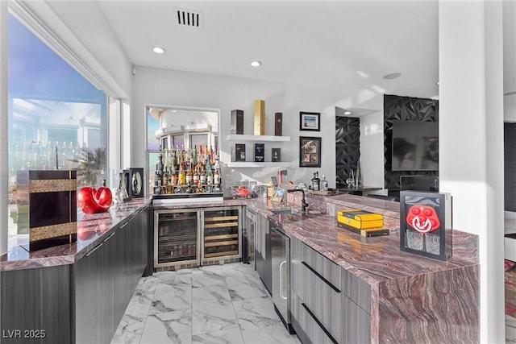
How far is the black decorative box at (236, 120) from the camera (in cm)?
359.4
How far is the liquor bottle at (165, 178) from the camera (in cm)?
321.5
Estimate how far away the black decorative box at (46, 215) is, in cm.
116.8
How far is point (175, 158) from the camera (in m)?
3.316
